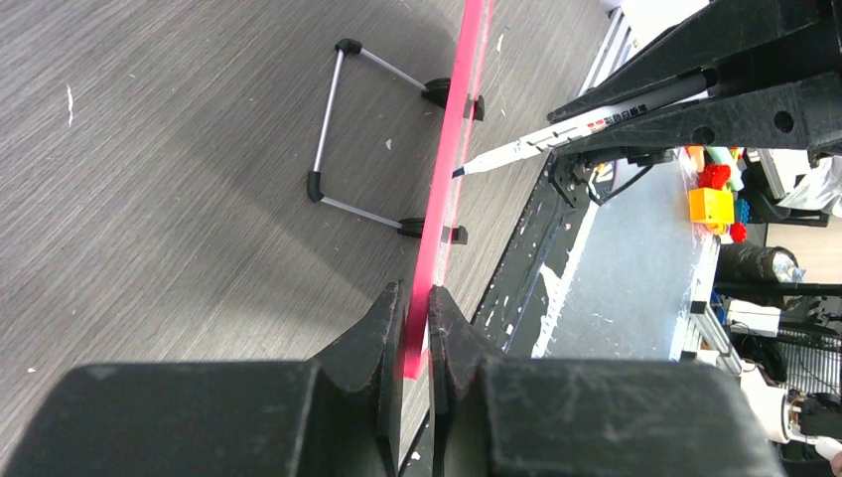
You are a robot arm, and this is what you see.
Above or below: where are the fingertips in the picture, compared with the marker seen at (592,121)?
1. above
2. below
2. below
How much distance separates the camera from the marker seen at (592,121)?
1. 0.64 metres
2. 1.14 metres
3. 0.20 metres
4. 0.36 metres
3. 0.20 metres
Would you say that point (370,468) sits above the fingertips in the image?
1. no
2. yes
1. no
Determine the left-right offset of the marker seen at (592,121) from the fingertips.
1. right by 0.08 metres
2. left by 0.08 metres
1. right by 0.08 metres
